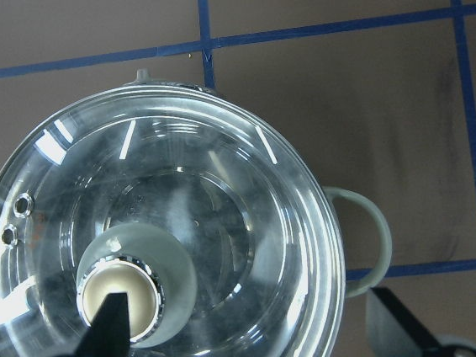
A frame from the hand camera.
required lateral move for the lid located at x=160, y=169 ... left
fingers to the lid located at x=160, y=169 forward along the approach axis (cm) ... 16.9
hand-cam up/down offset from the gripper axis to the lid located at x=160, y=169 (cm; use signs: + is down) ... -3.1
